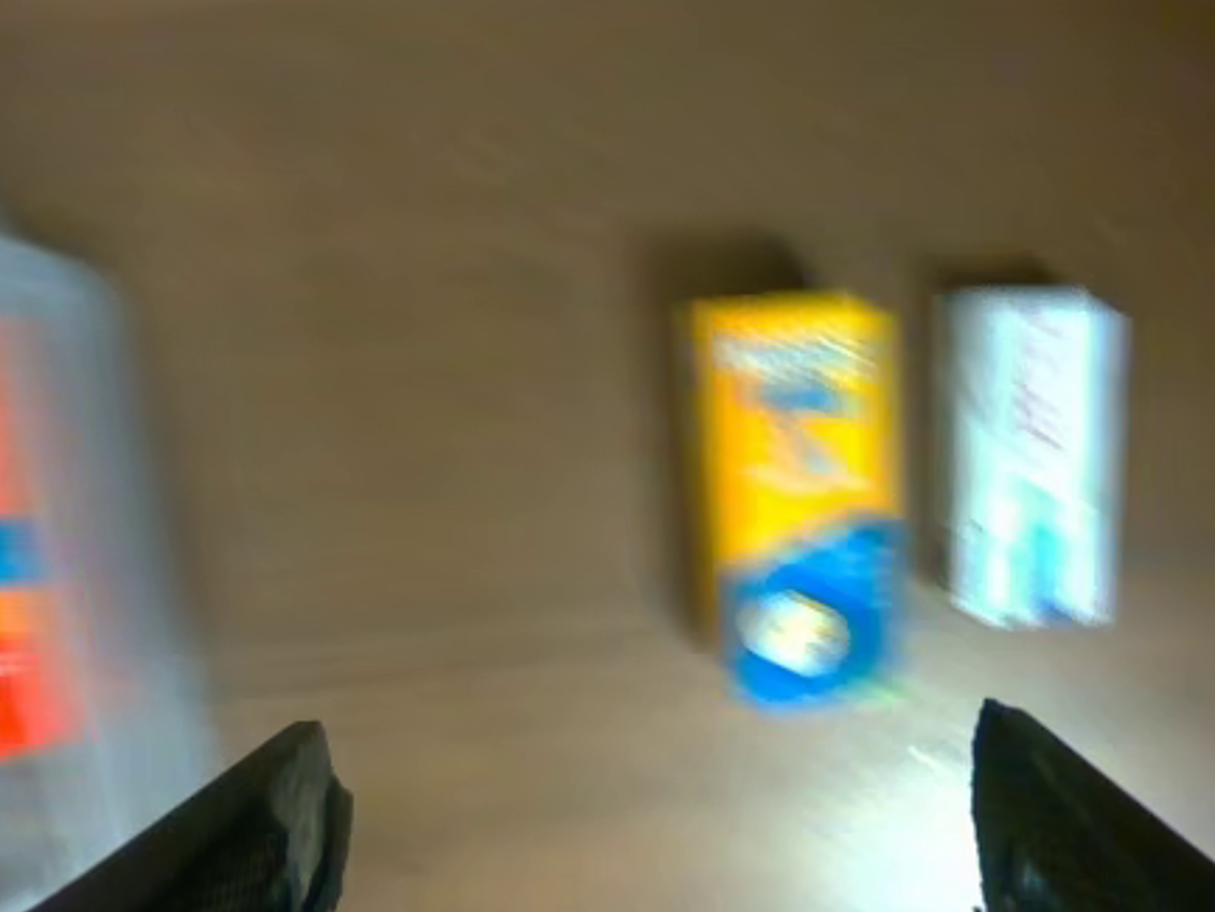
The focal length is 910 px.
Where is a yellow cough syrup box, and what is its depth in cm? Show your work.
Pixel: (801, 520)
Edges: (793, 293), (806, 702)
Size in pixels = √((806 − 793)² + (702 − 293)²) = 409 px
True size ≈ 14.4 cm
Distance = focal length × true size ÷ size in pixels = 910 × 14.4 ÷ 409 = 32.0 cm
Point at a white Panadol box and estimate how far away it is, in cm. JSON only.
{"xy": [1036, 340], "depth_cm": 33.6}
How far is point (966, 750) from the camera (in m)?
0.378
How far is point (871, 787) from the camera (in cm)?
37.6
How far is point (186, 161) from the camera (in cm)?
32.3
